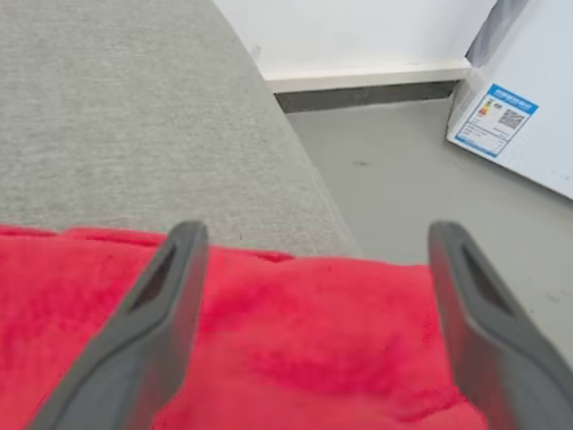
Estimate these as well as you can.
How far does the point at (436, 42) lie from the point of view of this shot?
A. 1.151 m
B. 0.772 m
B
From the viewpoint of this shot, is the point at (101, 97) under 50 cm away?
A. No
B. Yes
B
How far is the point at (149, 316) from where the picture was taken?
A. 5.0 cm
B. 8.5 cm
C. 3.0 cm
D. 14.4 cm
B
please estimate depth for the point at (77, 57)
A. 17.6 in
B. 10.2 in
B
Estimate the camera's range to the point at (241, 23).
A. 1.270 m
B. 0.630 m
B
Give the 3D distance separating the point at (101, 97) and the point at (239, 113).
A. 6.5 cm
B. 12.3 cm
A
